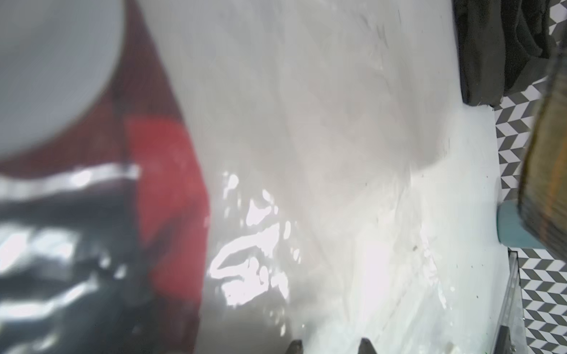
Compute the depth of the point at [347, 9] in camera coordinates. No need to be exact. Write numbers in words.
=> One hundred thirty-nine millimetres.
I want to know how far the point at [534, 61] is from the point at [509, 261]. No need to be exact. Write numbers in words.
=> Three hundred sixty-two millimetres.
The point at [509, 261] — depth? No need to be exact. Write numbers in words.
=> Four hundred twenty-six millimetres.
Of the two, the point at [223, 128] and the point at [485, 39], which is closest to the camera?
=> The point at [223, 128].
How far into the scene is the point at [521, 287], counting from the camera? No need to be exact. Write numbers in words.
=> Four hundred seventy-two millimetres.
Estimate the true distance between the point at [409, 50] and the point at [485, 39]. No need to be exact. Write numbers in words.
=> One hundred thirty-three millimetres.
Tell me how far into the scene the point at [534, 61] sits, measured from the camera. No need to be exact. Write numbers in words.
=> Two hundred sixty-three millimetres.
